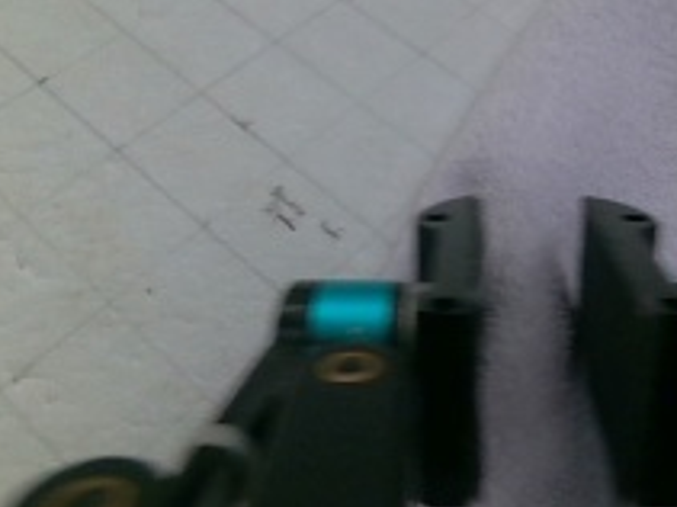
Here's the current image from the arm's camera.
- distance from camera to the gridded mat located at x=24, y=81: 147 mm
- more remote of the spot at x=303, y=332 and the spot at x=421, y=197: the spot at x=421, y=197
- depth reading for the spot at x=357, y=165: 136 mm
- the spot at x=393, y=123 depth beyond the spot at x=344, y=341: 60 mm
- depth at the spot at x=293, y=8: 157 mm
